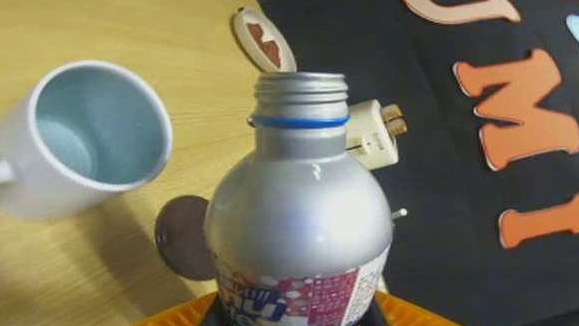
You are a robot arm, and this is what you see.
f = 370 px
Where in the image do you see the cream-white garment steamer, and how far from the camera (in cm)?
This photo doesn't show any cream-white garment steamer.
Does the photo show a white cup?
Yes.
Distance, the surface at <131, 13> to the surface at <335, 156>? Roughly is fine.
38 cm.
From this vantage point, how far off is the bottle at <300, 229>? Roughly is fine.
9 cm.
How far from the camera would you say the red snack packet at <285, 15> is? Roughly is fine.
I don't see a red snack packet.
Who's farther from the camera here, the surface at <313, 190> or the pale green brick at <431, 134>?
There isn't a pale green brick in this view.
